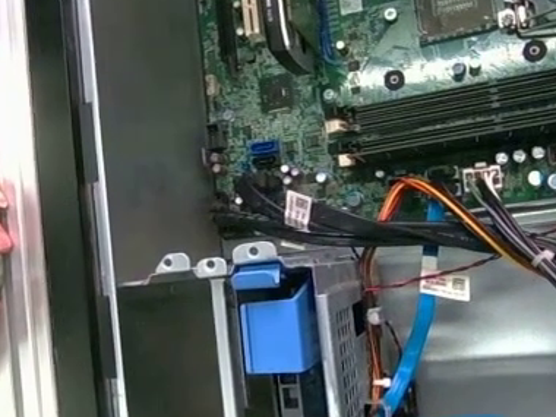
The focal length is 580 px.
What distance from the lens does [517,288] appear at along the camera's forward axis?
13.03 inches

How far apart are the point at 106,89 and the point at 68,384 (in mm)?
118

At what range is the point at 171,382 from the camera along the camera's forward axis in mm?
292

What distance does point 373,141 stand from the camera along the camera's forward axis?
1.097 feet

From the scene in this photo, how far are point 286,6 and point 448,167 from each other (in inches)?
4.65

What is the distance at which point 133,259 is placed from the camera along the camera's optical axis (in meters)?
0.24

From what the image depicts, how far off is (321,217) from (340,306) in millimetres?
55

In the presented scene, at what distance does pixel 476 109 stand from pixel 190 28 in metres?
0.18

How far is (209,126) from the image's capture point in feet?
1.22

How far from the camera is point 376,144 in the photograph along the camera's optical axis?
33.3 centimetres

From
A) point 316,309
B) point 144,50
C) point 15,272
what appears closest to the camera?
point 316,309

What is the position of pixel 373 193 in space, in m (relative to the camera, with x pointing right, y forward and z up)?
(0.056, 0.341, 0.008)

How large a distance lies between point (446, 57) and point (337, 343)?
190mm

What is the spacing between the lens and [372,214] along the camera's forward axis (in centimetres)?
33.9

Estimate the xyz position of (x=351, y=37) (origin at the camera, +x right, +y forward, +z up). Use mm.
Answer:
(44, 353, 102)

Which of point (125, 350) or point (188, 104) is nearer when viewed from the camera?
point (125, 350)

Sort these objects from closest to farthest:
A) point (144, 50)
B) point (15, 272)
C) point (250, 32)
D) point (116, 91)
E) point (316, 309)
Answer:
point (316, 309) → point (116, 91) → point (144, 50) → point (250, 32) → point (15, 272)

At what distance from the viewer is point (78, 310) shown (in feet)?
0.71

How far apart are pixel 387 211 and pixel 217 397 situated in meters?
0.15

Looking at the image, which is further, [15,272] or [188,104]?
[15,272]

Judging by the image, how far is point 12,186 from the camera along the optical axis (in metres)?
0.46

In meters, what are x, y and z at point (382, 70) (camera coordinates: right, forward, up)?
(0.061, 0.345, 0.080)

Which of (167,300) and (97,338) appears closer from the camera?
(97,338)
